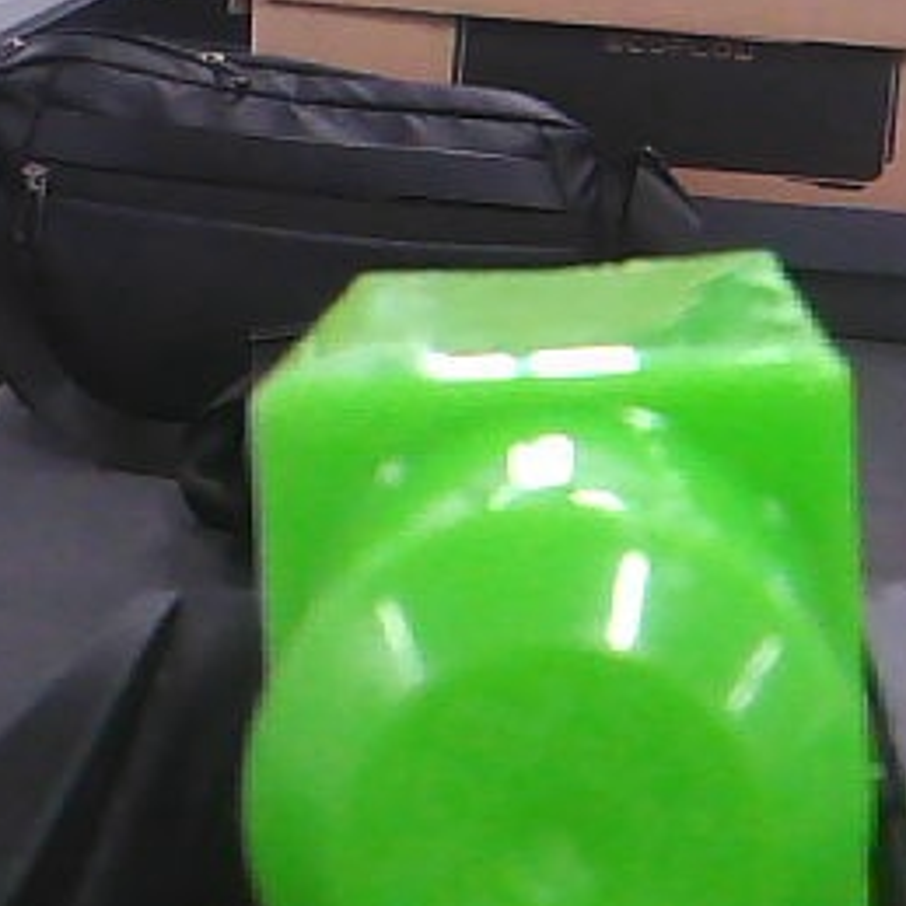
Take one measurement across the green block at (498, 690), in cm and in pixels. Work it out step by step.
Real span ≈ 2.8 cm
Opposite edges: (264, 690), (865, 690)
Span in pixels = 865 - 264 = 601 px
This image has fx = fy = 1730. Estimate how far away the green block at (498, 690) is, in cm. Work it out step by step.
Distance = focal length · real span / span in pixels = 1730 · 2.8 / 601 = 8.1 cm
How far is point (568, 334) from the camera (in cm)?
9.2
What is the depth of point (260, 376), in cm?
67.6
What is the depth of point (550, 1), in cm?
90.5
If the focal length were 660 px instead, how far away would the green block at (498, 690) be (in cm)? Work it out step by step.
Distance = focal length · real span / span in pixels = 660 · 2.8 / 601 = 3.1 cm
